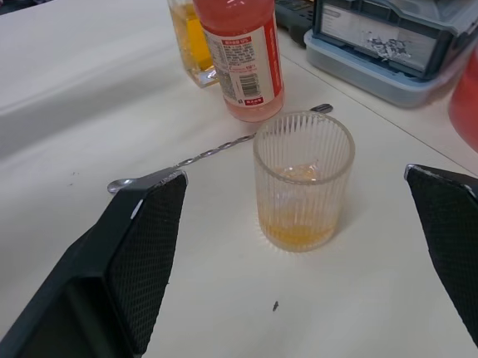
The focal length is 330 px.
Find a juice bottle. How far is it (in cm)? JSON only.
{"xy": [234, 9], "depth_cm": 23.9}
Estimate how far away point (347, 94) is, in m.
0.40
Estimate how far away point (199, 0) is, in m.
0.24
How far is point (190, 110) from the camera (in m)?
0.38
